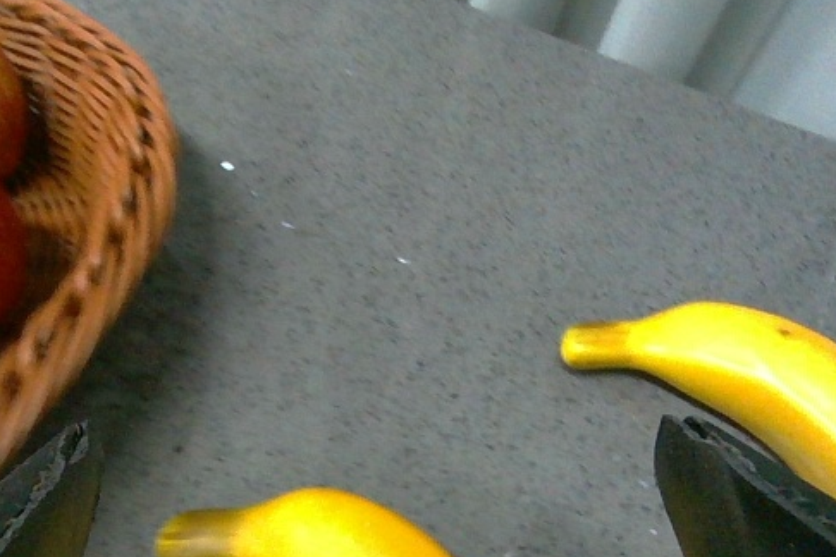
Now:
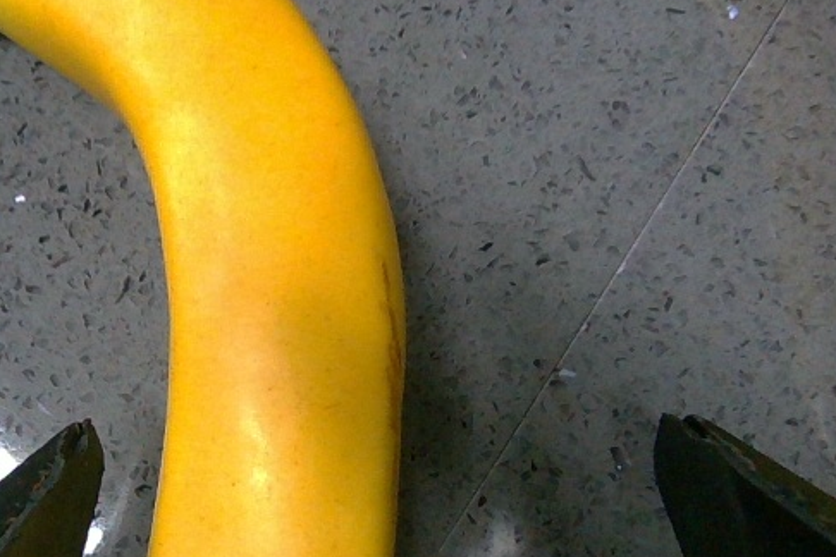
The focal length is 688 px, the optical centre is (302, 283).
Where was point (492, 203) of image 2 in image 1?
out of view
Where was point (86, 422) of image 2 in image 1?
out of view
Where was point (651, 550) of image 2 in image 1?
out of view
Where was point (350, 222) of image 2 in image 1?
out of view
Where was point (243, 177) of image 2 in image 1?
out of view
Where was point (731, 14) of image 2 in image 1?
hidden
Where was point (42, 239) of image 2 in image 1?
out of view
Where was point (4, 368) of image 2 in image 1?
out of view
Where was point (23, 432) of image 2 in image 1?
out of view
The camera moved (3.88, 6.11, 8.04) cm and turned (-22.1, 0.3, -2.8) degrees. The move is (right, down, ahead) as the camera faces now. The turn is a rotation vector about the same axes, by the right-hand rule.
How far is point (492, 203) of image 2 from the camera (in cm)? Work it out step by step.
Match in image 1: out of view, so can't triangulate
Depth by eye ≈ 13.9 cm
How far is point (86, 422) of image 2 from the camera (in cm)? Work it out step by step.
Match in image 1: out of view, so can't triangulate
Depth by eye ≈ 9.8 cm
